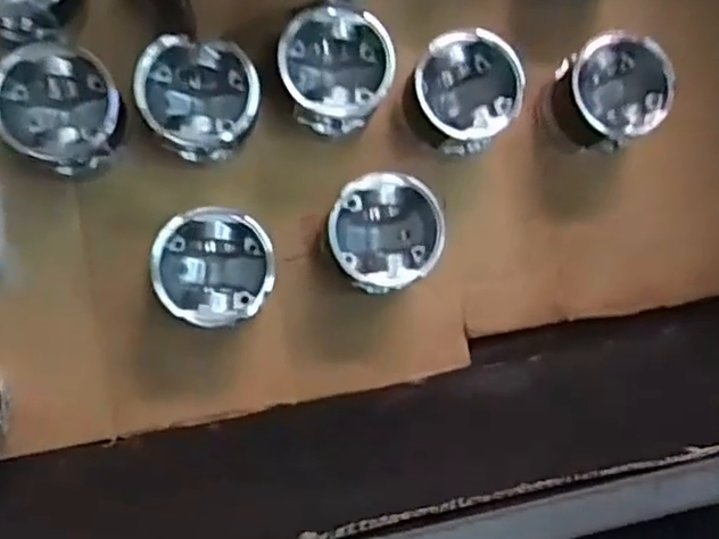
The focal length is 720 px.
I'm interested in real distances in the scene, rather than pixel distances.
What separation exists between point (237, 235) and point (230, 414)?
7.77 inches

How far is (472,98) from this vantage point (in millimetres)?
778

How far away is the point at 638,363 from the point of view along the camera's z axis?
2.602 feet

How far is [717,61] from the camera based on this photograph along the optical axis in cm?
85.9

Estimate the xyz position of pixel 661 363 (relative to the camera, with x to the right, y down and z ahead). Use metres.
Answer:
(0.326, 0.101, 0.786)

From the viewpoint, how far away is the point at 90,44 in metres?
0.858

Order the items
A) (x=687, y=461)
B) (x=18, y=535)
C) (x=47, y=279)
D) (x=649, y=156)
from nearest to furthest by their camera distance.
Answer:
1. (x=687, y=461)
2. (x=18, y=535)
3. (x=47, y=279)
4. (x=649, y=156)

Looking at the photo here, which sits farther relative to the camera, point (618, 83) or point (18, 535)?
point (618, 83)

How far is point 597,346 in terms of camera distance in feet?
2.715

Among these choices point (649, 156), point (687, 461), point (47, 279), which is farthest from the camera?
point (649, 156)

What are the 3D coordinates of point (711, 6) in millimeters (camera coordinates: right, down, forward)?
(423, -316, 876)

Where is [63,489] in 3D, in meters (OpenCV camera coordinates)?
(-0.288, 0.214, 0.692)

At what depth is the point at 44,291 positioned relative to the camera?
0.744m

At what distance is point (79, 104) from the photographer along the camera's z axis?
707 mm

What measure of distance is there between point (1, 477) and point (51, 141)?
323mm

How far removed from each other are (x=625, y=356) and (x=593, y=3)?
408 millimetres

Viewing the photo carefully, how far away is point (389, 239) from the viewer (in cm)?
76.6

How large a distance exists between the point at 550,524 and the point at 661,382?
0.496m

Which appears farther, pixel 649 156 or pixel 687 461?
pixel 649 156

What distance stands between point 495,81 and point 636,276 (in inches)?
10.75

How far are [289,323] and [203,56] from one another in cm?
28.5

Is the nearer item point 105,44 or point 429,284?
point 429,284

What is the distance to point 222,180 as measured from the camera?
0.788 m
